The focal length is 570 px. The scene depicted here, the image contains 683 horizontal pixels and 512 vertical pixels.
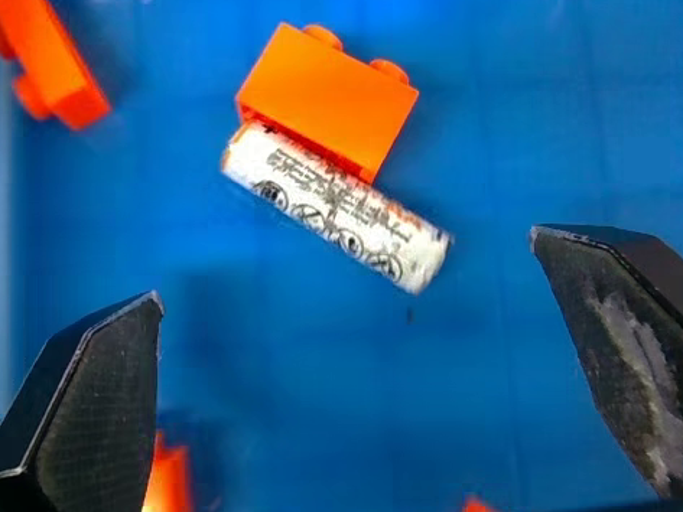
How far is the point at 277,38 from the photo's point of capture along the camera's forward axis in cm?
11.4

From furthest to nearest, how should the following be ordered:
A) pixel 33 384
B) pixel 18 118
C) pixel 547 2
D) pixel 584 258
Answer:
pixel 547 2 > pixel 18 118 > pixel 584 258 > pixel 33 384

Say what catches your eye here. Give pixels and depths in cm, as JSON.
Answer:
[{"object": "orange block", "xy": [328, 103], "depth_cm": 11.3}]

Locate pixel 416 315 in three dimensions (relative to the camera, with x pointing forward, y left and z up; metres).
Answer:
(0.124, -0.016, -0.013)

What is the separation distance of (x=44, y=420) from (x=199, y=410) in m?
0.05

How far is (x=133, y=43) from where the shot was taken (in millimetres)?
121

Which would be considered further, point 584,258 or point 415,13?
point 415,13

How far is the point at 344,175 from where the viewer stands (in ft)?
0.38

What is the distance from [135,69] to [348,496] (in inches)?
4.00

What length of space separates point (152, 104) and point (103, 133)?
12mm

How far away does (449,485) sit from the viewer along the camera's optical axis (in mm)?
120

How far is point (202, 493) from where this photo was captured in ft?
0.37

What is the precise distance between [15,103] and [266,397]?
82mm

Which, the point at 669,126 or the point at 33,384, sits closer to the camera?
the point at 33,384

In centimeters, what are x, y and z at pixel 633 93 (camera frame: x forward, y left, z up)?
(14.0, -6.9, 3.9)

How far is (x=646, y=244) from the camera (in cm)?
8.4

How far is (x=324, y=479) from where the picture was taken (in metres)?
0.12

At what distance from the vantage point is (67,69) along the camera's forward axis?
108 mm
